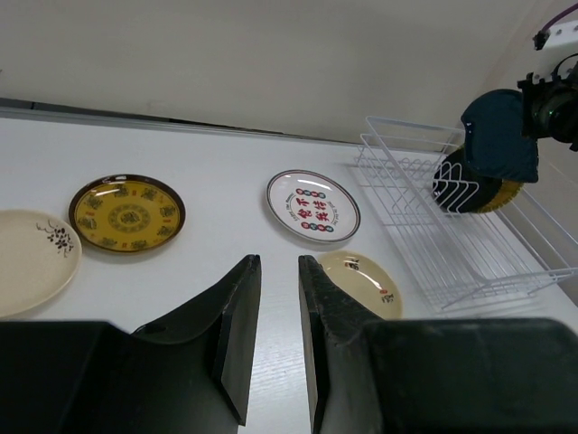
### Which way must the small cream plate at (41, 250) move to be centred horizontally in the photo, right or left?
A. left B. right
B

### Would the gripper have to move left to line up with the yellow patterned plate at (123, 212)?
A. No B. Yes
B

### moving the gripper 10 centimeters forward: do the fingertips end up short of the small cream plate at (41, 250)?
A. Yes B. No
A

